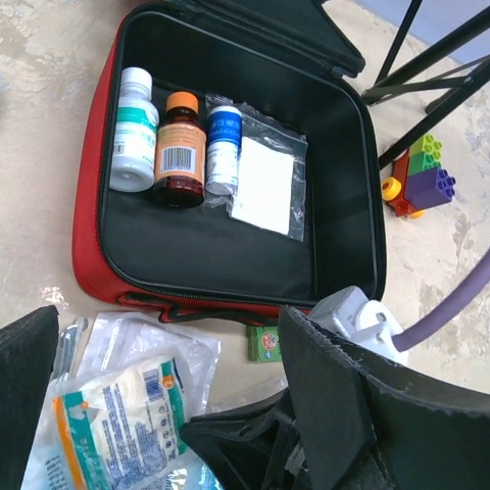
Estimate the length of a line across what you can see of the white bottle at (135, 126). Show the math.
True span ≈ 10.4 cm
Opposite edges: (130, 192), (141, 69)
Span in the image = √((141 - 130)² + (192 - 69)²) = 123 px
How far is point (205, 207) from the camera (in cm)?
37.2
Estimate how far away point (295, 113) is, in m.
0.421
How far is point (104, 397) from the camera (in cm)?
28.2
